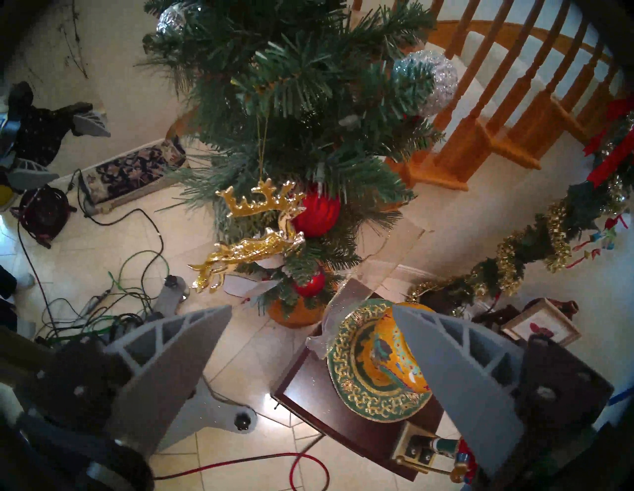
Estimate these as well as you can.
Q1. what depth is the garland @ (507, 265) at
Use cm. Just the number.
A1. 82.5

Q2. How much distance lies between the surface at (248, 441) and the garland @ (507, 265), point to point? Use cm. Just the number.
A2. 124.3

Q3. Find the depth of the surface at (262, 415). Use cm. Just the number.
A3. 94.8

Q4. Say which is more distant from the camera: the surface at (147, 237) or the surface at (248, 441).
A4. surface at (147, 237)

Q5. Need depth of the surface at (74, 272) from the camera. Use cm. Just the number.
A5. 107.2

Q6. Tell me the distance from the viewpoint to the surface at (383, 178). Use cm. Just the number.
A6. 22.1

